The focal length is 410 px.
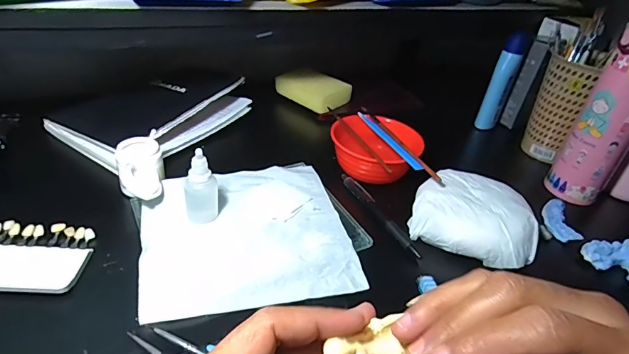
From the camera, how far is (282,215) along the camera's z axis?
1.357ft

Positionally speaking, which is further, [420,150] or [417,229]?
[420,150]

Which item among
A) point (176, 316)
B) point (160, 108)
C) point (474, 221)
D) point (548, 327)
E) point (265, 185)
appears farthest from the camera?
point (160, 108)

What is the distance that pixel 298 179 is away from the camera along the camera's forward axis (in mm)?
465

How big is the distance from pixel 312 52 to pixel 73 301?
0.49 m

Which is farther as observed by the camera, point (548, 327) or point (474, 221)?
point (474, 221)

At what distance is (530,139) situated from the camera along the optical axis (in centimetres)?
59.7

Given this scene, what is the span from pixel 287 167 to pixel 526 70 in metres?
0.41

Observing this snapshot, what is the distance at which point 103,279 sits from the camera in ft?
1.11

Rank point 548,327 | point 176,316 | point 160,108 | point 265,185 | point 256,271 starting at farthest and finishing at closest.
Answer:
point 160,108
point 265,185
point 256,271
point 176,316
point 548,327

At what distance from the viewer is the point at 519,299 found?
17.6 centimetres

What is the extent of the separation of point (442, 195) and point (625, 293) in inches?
7.70

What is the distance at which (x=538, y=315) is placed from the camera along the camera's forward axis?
160mm

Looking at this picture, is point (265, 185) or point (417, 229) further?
point (265, 185)

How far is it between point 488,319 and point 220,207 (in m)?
0.29

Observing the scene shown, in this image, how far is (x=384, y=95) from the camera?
722 mm

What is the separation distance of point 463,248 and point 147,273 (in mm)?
289

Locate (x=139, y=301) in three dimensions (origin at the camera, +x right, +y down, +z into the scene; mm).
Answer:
(-135, 96, 316)

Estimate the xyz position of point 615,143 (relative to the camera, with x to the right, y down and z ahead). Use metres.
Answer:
(0.338, -0.038, 0.459)

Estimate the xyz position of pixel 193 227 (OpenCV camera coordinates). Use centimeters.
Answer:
(-11.6, 4.8, 39.0)

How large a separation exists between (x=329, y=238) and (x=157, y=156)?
0.20 metres

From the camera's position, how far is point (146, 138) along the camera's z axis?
0.43 metres

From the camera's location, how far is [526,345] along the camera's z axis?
15.6cm
